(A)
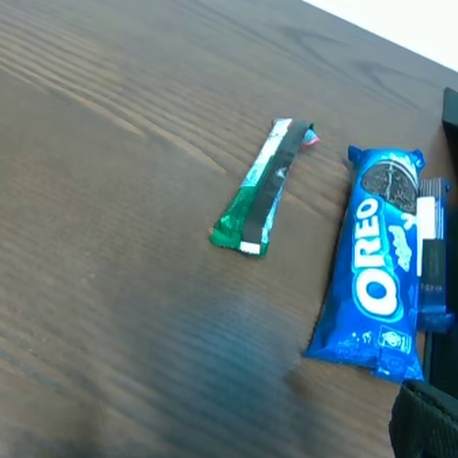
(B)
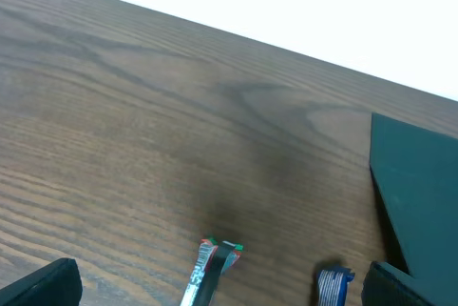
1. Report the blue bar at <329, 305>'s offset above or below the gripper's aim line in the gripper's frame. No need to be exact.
0.15 meters down
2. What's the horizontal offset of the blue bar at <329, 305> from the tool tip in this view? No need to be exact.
0.09 meters to the right
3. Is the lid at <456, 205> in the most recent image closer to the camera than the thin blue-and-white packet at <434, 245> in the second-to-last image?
No
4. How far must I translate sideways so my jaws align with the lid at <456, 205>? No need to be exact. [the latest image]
0.27 meters to the right
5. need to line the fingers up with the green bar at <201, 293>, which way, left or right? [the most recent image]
Left
